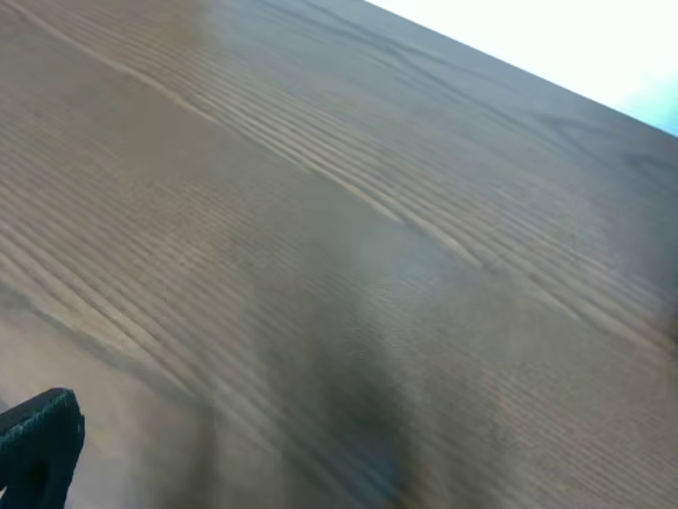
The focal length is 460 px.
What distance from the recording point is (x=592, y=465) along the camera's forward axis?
24.3cm

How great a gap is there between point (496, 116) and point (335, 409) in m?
0.357

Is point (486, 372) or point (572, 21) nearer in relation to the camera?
point (486, 372)

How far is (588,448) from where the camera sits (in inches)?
9.82

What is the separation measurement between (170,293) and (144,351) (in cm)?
3.7

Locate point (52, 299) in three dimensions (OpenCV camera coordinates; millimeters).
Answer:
(-147, 23, 225)

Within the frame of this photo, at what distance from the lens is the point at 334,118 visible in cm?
39.6

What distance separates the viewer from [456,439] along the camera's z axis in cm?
23.3

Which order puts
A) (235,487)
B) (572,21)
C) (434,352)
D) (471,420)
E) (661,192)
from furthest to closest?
(572,21), (661,192), (434,352), (471,420), (235,487)

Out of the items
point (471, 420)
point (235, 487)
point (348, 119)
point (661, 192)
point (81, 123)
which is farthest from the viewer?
point (661, 192)

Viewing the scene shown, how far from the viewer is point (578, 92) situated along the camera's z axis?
1.814 feet

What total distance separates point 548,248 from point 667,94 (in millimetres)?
310

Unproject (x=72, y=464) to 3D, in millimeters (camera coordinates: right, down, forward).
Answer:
(-55, 43, 90)

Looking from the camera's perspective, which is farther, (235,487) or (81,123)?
(81,123)

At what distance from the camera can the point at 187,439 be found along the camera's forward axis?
0.200 metres

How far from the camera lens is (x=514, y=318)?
0.971 feet

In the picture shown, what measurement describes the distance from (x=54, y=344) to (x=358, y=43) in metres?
0.431

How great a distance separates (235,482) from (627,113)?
573mm

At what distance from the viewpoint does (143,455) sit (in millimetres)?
190

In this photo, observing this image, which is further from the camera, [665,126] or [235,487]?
[665,126]

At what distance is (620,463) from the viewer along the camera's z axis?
0.249 metres

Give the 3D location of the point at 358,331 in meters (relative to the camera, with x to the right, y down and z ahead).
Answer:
(0.010, 0.043, 0.260)

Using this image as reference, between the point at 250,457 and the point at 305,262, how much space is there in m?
0.120
